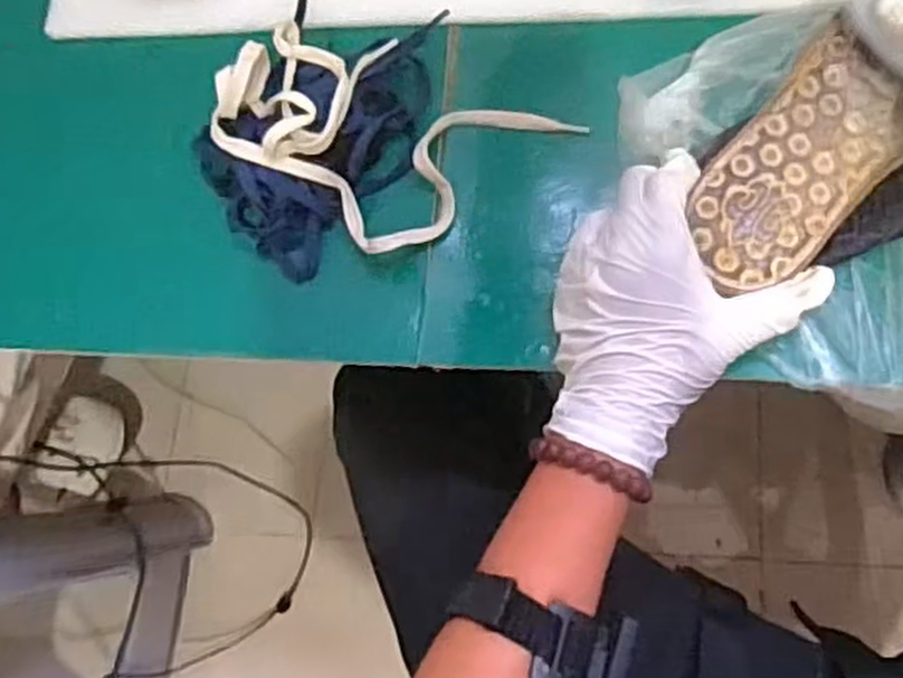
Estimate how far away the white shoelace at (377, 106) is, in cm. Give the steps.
Edges: (197, 156), (583, 130)
Real size ≈ 21.7 cm
Apparent size = √((583 − 197)² + (156 − 130)²) = 387 px
Focal length ≈ 860 px
Depth = focal length × real size / apparent size = 860 × 21.7 / 387 = 48.2 cm
